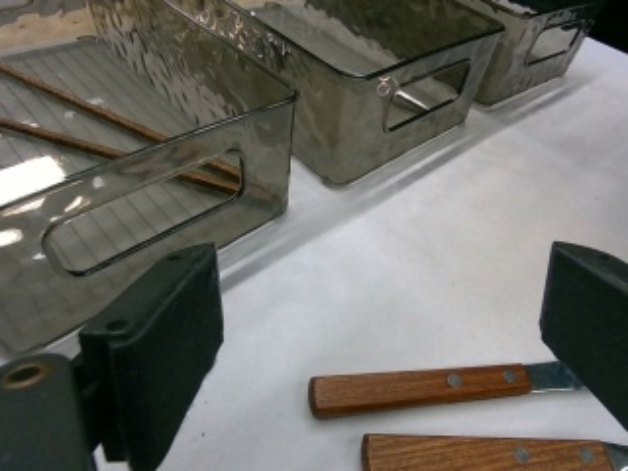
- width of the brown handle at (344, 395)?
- 0.5 inches
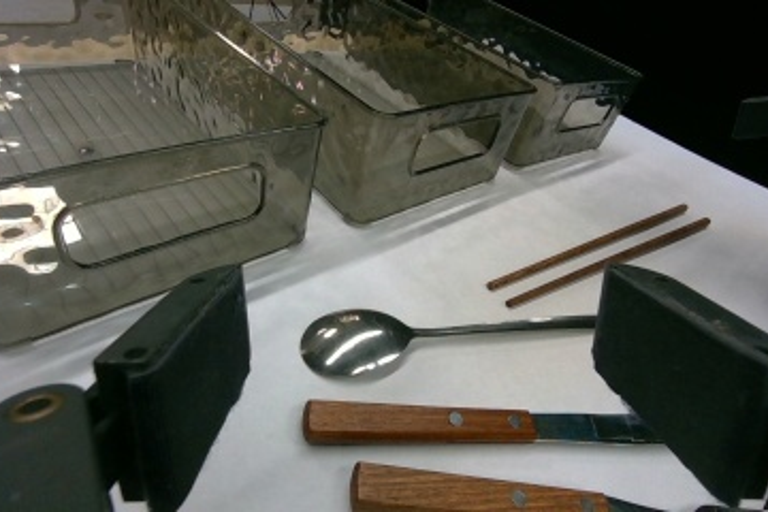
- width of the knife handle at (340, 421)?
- 0.5 inches
